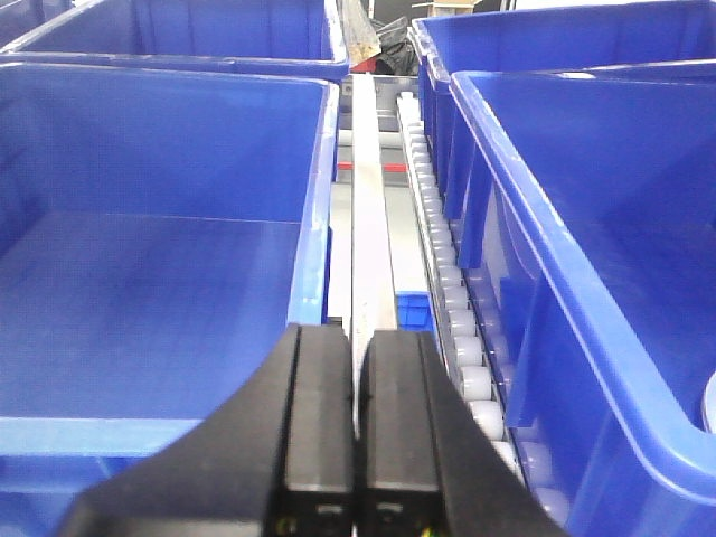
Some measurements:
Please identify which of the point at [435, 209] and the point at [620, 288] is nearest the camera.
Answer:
the point at [620, 288]
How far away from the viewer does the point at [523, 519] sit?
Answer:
67 millimetres
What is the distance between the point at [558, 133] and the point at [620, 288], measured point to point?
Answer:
167 millimetres
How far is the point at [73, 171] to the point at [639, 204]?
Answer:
593 millimetres
